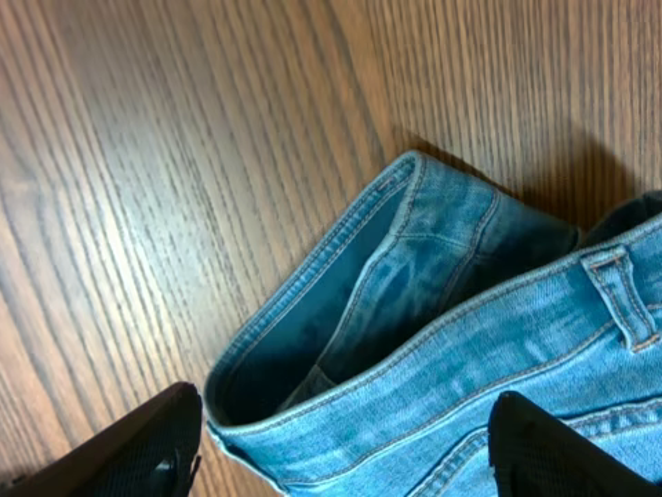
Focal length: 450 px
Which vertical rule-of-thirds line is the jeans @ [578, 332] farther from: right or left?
left
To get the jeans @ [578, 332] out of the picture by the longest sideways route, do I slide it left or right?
left
